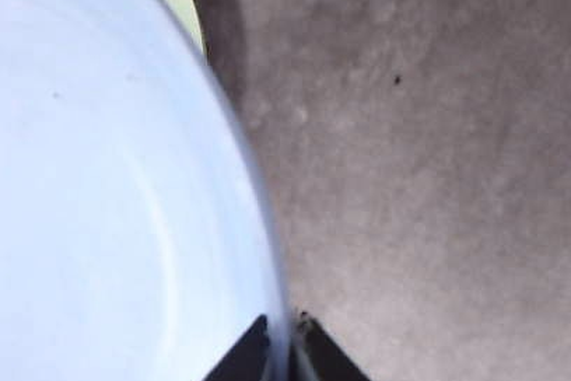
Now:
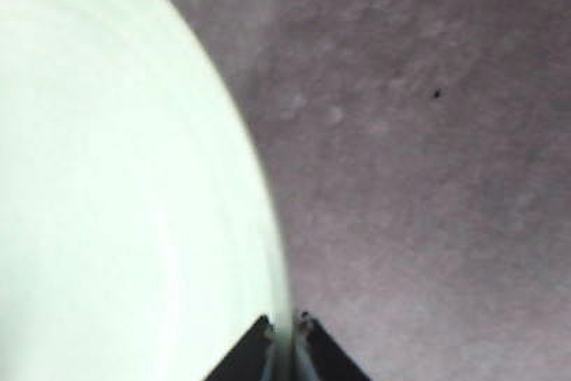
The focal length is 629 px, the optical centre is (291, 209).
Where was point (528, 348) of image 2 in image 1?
[524, 342]
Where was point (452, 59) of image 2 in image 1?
[408, 41]
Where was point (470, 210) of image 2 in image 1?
[446, 199]
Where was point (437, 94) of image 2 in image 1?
[397, 80]
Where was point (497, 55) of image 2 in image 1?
[453, 29]
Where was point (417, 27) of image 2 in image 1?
[369, 13]
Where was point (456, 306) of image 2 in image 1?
[444, 303]
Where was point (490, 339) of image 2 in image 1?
[483, 336]
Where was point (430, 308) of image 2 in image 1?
[417, 308]
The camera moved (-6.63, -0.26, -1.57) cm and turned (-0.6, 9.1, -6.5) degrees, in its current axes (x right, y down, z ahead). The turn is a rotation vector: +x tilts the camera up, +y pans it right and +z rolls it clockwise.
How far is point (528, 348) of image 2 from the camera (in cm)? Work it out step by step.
In image 1: (524, 342)
Lens distortion: small
Corrected for the turn = (524, 342) rotated by (0.6, -9.1, 6.5) degrees = (401, 349)
Disparity in x = 401 - 528 = -127 px
Pixels from centre = 401 - 291 = 110 px
Depth = (focal length × move right - pixels from centre × move ahead) / disparity = (629 × (-6.63) - 110 × (-1.57)) / (-127) = (-4170.27 - (-172.7)) / (-127) = -3997.57 / (-127) = 31.5 cm
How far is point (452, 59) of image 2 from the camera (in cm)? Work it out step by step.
In image 1: (408, 41)
Lens distortion: small
Corrected for the turn = (408, 41) rotated by (0.6, -9.1, 6.5) degrees = (325, 46)
Disparity in x = 325 - 452 = -127 px
Pixels from centre = 325 - 291 = 34 px
Depth = (focal length × move right - pixels from centre × move ahead) / disparity = (629 × (-6.63) - 34 × (-1.57)) / (-127) = (-4170.27 - (-53.38)) / (-127) = -4116.89 / (-127) = 32.4 cm
